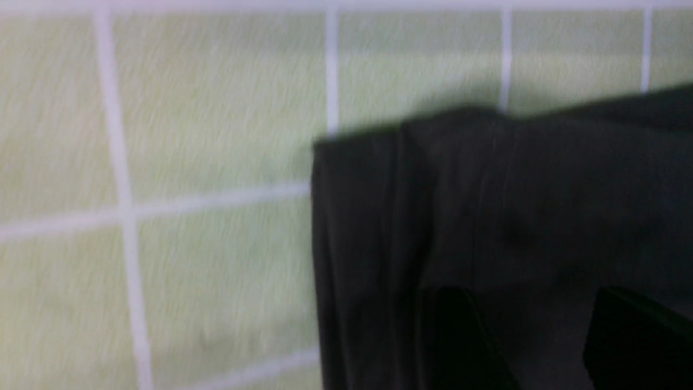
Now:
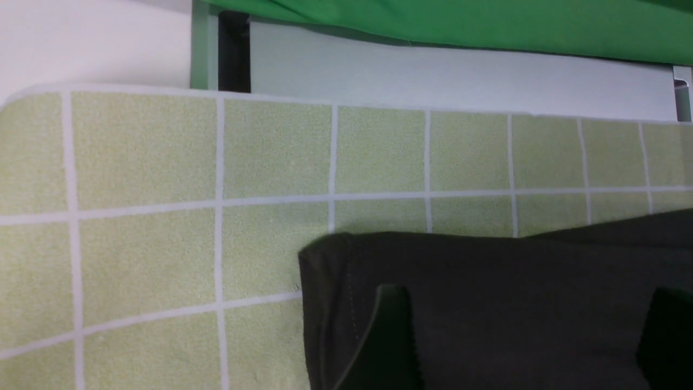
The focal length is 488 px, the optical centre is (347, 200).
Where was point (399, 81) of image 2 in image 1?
out of view
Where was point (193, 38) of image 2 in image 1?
out of view
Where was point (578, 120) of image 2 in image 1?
out of view
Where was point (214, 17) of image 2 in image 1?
out of view
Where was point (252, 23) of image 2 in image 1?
out of view
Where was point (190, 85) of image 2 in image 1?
out of view
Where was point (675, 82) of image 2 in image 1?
out of view
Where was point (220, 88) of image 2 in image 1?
out of view
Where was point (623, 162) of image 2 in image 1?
out of view
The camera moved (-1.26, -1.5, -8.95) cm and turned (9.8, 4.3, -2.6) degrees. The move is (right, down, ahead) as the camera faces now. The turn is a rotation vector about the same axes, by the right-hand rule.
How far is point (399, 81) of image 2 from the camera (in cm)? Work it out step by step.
In image 1: out of view, so can't triangulate
Estimated depth ≈ 22.4 cm
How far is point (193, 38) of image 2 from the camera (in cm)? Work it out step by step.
In image 1: out of view, so can't triangulate
Estimated depth ≈ 19.1 cm
